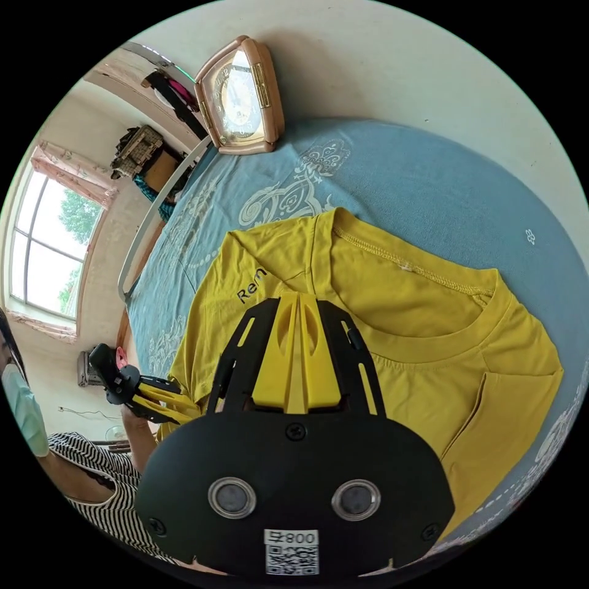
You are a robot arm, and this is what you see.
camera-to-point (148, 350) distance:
43 cm.
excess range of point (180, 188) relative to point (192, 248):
97 cm.
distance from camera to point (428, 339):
15 cm.
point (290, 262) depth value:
25 cm.
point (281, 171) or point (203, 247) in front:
Point (281, 171).
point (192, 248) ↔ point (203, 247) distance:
6 cm.
